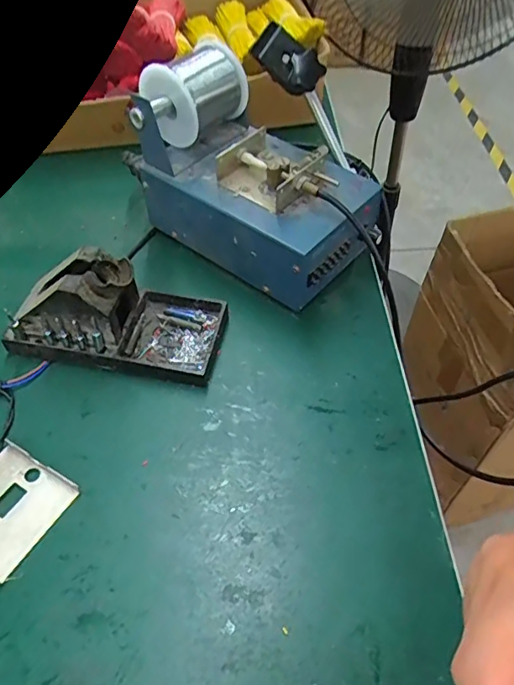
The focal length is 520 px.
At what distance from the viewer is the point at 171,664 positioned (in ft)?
0.935

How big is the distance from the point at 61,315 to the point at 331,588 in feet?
0.869

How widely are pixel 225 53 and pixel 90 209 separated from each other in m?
0.205

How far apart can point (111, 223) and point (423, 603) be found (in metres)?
0.434

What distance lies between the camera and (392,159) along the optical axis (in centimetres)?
123.8

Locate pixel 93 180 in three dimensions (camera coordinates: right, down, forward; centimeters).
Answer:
(-18.4, -18.3, 58.9)

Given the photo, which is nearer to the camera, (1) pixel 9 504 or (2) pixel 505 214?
(1) pixel 9 504

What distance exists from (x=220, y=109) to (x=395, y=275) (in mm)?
1227

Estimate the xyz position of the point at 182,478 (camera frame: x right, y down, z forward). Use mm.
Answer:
(-50, 92, 352)

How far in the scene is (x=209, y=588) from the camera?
1.014 feet

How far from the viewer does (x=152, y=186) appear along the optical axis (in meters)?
0.477

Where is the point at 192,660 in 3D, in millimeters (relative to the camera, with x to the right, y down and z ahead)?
(-35, 174, 286)

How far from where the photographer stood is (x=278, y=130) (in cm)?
82.6

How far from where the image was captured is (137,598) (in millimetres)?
306

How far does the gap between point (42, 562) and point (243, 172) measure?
13.29 inches

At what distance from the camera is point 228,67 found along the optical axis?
0.458 m

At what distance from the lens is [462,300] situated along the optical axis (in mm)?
810

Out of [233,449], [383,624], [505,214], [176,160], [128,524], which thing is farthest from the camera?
[505,214]

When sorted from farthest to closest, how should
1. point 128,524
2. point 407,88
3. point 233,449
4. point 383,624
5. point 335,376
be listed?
1. point 407,88
2. point 335,376
3. point 233,449
4. point 128,524
5. point 383,624

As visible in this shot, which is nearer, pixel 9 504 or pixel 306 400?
pixel 9 504

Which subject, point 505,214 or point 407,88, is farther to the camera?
point 407,88

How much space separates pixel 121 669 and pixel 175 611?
0.128ft

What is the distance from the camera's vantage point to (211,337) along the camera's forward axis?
1.364 ft
